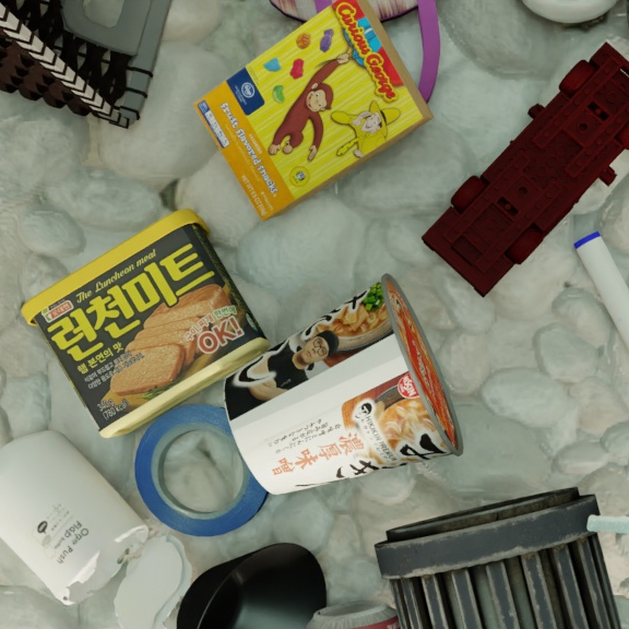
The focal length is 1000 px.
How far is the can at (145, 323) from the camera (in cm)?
67.2
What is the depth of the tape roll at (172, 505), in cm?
69.3
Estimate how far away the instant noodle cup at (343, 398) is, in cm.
64.4
